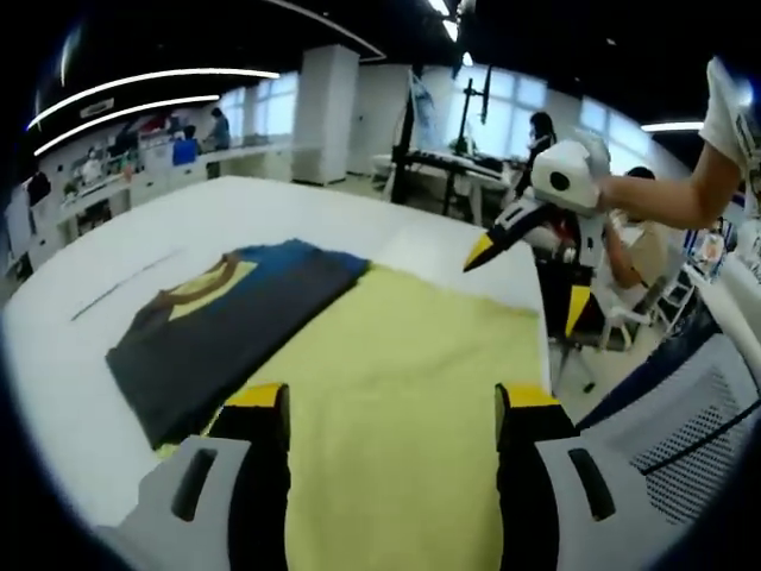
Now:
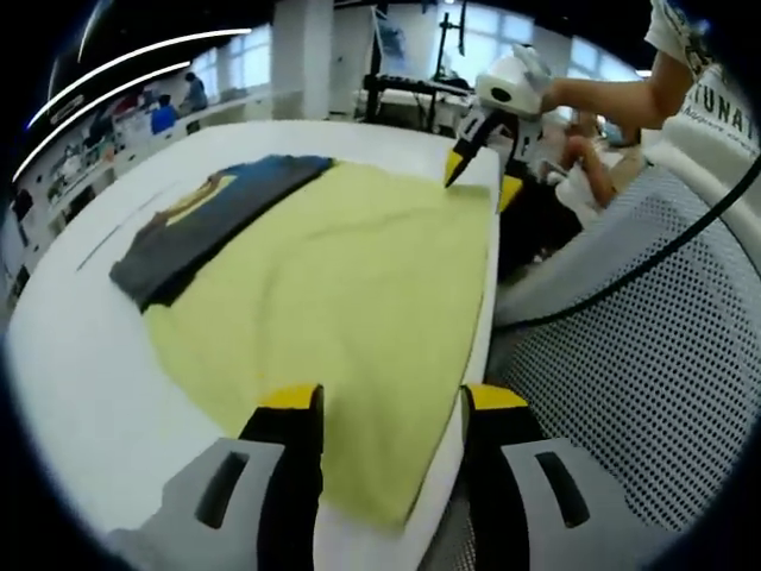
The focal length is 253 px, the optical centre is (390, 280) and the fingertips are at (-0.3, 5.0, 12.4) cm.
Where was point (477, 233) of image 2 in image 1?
[528, 370]
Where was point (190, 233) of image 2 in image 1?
[202, 348]
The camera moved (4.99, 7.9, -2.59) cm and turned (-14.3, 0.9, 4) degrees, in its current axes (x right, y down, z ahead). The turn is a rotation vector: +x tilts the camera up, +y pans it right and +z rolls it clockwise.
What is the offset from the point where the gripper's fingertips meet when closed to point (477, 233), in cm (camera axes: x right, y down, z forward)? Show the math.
Same point in image 1: (528, 370)
Lens distortion: too large to triangulate
Depth by eye ≈ 25.4 cm
Right of the camera ≈ 9.2 cm
Down from the camera ≈ -5.0 cm
From the fingertips = (right, down, depth) - fingertips = (9.2, -5.0, 25.4) - (-0.3, 5.0, 12.4) = (9.5, -10.0, 13.0) cm
Is that point where the fingertips would close? no
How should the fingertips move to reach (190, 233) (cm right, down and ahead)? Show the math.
Same point in image 1: (202, 348)
Lens distortion: too large to triangulate
Depth by eye ≈ 21.3 cm
Right of the camera ≈ -22.3 cm
Down from the camera ≈ -5.2 cm
From the fingertips = (right, down, depth) - fingertips = (-22.3, -5.2, 21.3) - (-0.3, 5.0, 12.4) = (-22.0, -10.2, 8.9) cm
Is that point where the fingertips would close? no
